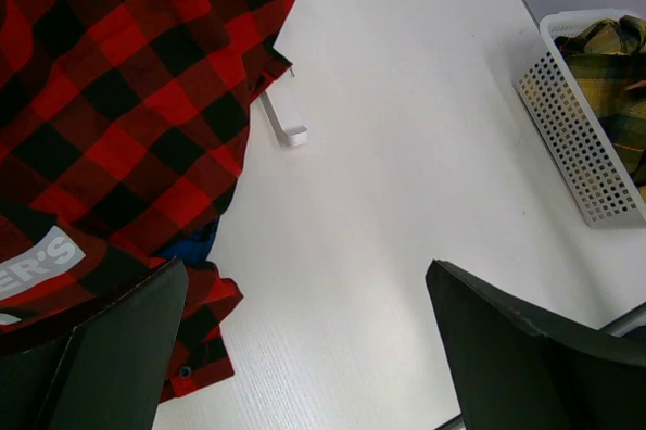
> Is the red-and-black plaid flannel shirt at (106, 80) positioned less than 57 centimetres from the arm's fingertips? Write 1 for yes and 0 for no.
1
